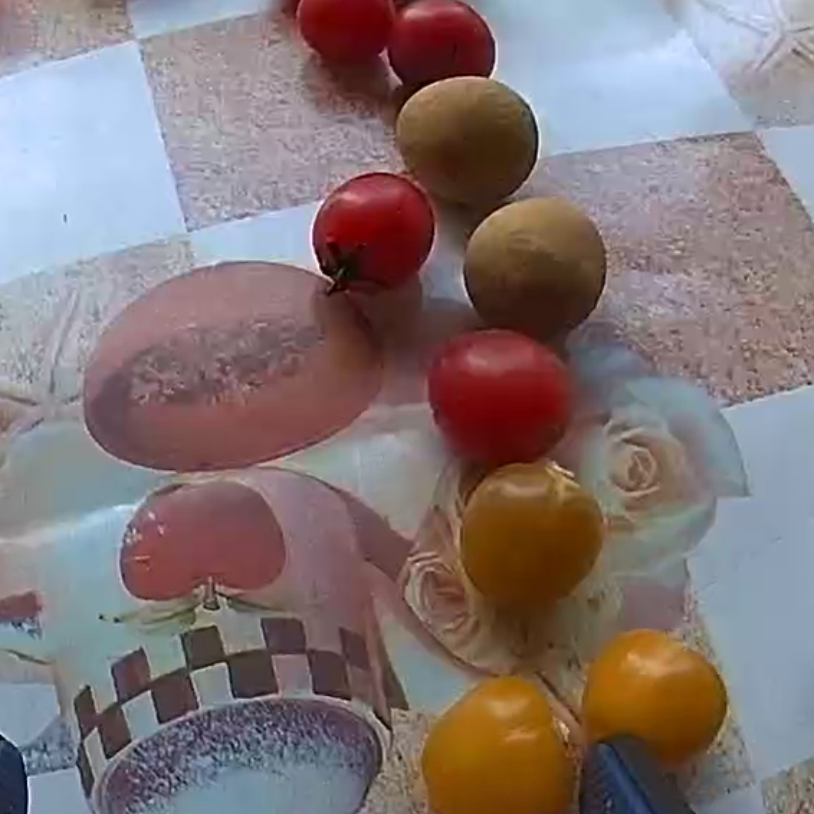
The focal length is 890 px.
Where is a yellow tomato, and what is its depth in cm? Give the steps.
Position in the image: (495, 760)
Opposite edges: (424, 785), (564, 732)
Span in pixels = sqrt((564 - 424)^2 + (785 - 732)^2) = 150 px
Real span: about 2.1 cm
Depth = focal length * real span / span in pixels = 890 * 2.1 / 150 = 12.5 cm
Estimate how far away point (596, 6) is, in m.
0.189
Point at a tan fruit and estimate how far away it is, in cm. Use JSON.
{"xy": [535, 261], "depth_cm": 13.6}
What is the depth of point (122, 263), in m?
0.163
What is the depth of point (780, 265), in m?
0.160
